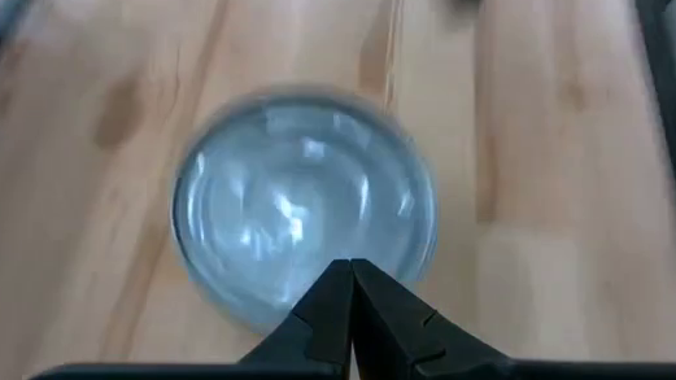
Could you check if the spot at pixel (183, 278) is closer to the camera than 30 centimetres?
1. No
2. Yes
2
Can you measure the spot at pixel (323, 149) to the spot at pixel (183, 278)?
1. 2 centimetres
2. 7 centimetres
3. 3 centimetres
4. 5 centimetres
2
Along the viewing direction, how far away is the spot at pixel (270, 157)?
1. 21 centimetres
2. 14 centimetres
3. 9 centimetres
2
